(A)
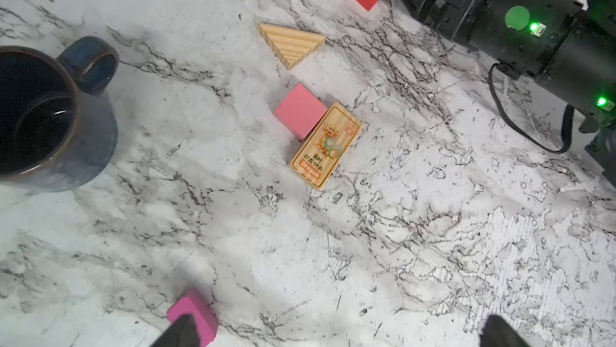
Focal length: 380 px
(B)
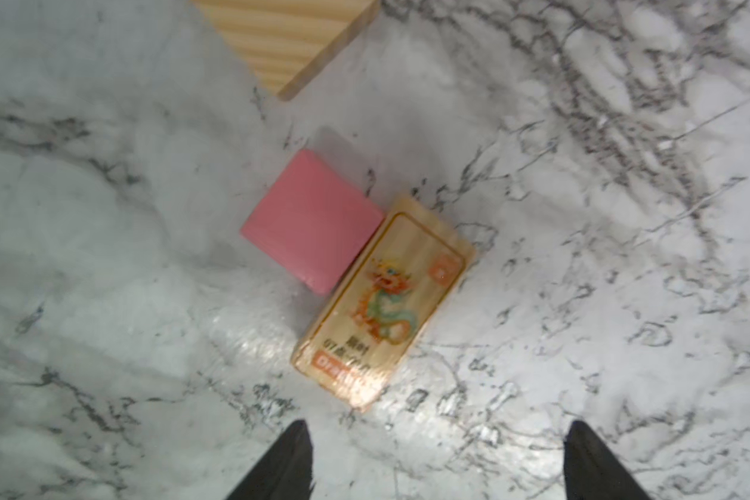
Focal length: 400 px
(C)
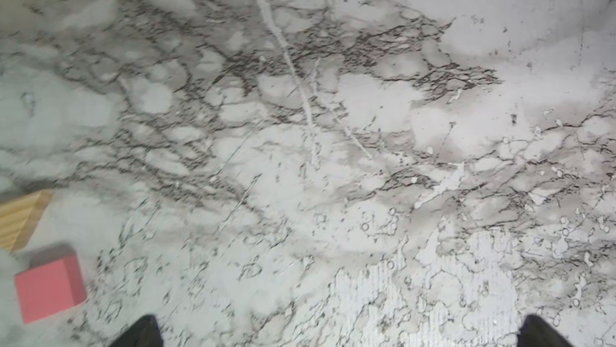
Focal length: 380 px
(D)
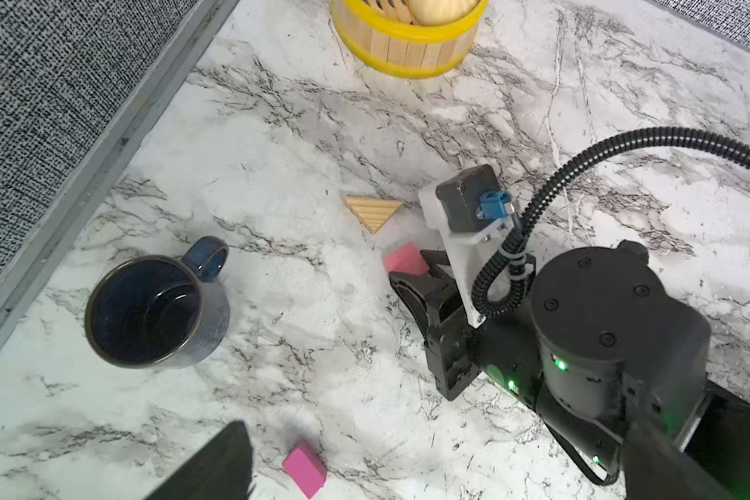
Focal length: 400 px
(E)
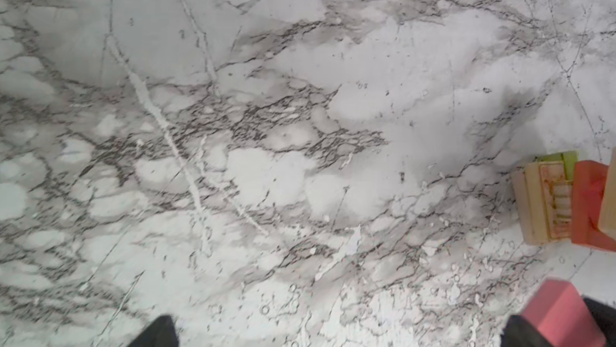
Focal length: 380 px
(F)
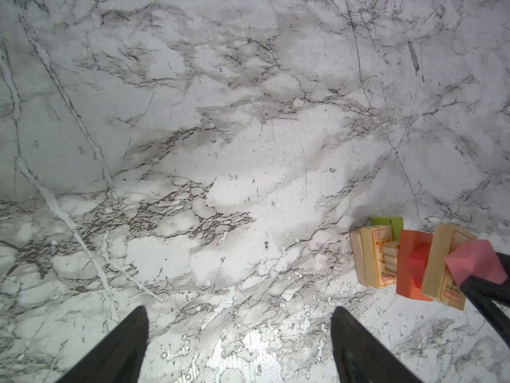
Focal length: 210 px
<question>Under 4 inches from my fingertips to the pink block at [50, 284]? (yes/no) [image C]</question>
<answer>no</answer>
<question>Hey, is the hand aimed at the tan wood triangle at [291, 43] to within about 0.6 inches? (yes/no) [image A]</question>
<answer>no</answer>
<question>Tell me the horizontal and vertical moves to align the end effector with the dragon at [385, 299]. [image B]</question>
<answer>Shift it 0.6 inches to the left and 0.5 inches up.</answer>
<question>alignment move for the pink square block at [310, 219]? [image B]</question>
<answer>Jog 1.4 inches to the left and 1.4 inches up.</answer>
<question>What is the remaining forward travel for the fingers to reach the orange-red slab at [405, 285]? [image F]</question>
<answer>The orange-red slab at [405, 285]: 3.3 inches.</answer>
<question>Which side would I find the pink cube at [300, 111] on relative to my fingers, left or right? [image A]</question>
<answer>It's left for the pink cube at [300, 111].</answer>
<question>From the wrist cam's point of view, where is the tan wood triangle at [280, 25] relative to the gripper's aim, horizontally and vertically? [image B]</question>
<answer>1.6 inches to the left and 3.2 inches up.</answer>
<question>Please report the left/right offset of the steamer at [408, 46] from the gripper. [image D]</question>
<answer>For the steamer at [408, 46]: 0.8 inches to the left.</answer>
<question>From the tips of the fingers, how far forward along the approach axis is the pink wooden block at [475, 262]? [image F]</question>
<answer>The pink wooden block at [475, 262]: 2.1 inches.</answer>
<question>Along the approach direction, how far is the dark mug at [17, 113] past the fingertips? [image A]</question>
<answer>5.8 inches ahead.</answer>
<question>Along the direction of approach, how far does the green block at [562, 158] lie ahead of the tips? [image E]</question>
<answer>Approx. 8.3 inches.</answer>
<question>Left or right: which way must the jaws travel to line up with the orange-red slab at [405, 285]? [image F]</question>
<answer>I'd say right.</answer>
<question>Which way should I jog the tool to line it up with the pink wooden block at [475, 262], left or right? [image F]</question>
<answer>Right, I think.</answer>
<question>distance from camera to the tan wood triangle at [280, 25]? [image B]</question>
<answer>Close to 4.3 inches.</answer>
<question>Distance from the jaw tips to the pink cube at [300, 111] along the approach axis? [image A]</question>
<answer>Roughly 7.8 inches ahead of the tips.</answer>
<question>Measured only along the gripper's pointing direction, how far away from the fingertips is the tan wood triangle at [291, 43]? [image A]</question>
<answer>9.1 inches.</answer>
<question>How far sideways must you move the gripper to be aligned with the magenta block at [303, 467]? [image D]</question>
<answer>Approximately 3.6 inches to the left.</answer>
